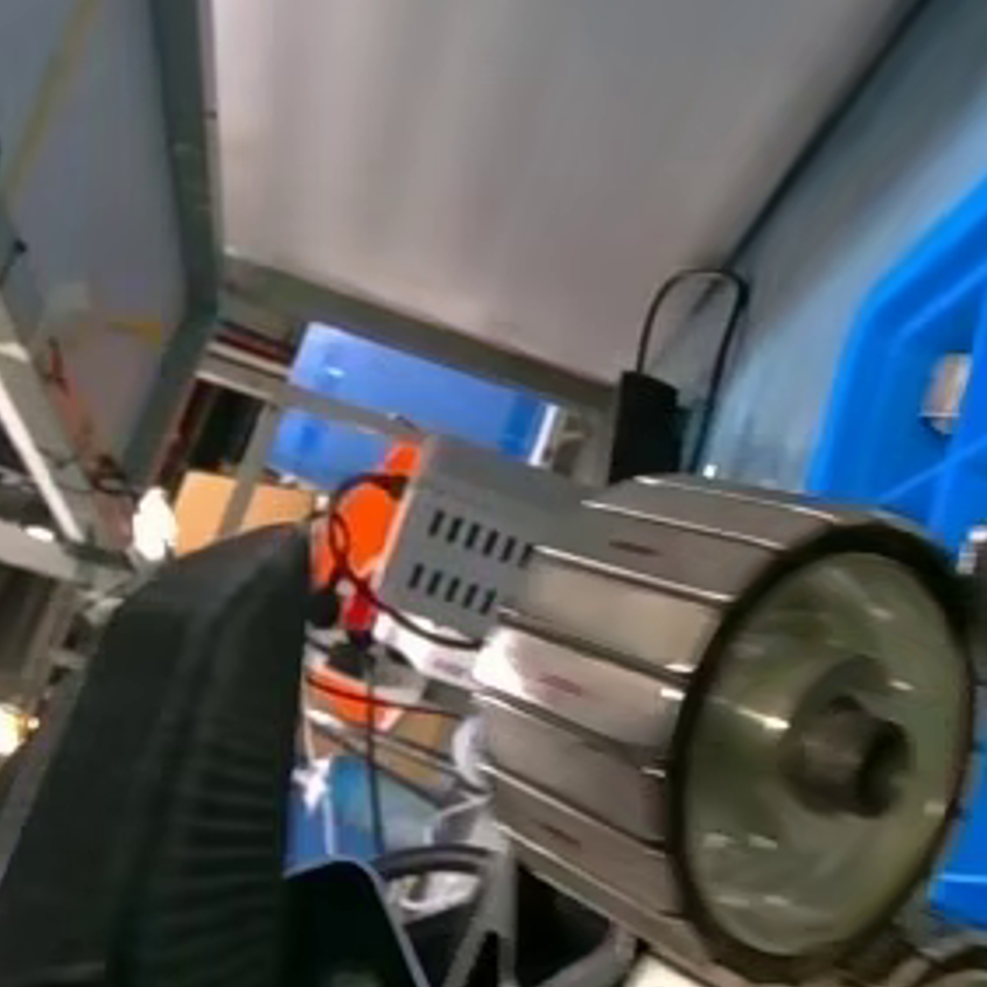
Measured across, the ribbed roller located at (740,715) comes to 1.5 inches.
